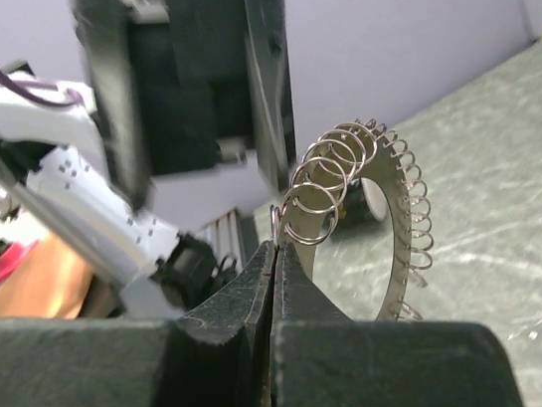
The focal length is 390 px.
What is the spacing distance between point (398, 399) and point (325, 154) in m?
0.15

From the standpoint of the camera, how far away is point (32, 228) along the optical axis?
4.561 ft

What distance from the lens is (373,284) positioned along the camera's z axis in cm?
51.1

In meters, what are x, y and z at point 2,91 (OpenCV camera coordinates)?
(-0.277, -0.116, 0.413)

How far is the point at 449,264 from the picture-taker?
1.547 ft

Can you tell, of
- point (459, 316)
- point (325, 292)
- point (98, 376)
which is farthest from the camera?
point (325, 292)

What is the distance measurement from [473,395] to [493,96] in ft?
2.62

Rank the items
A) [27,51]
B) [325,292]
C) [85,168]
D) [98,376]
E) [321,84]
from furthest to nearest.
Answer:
[321,84] → [27,51] → [325,292] → [85,168] → [98,376]

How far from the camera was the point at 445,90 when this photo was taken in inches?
32.11

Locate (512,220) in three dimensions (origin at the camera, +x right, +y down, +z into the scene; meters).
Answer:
(0.301, 0.021, 0.469)

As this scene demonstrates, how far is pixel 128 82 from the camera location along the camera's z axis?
178 mm

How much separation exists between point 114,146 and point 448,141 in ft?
2.06

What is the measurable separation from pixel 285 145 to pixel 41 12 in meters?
0.66

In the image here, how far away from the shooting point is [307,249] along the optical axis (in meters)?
0.16

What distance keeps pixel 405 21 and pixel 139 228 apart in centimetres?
61.8

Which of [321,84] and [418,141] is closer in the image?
[418,141]

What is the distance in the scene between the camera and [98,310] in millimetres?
819

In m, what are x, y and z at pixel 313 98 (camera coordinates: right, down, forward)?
(0.086, -0.212, 0.782)

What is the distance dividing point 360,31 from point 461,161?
32.3 centimetres

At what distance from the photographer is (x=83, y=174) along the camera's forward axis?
505 millimetres

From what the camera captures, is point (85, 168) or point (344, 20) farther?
point (344, 20)

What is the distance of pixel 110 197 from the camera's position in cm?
51.8

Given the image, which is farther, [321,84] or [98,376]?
[321,84]
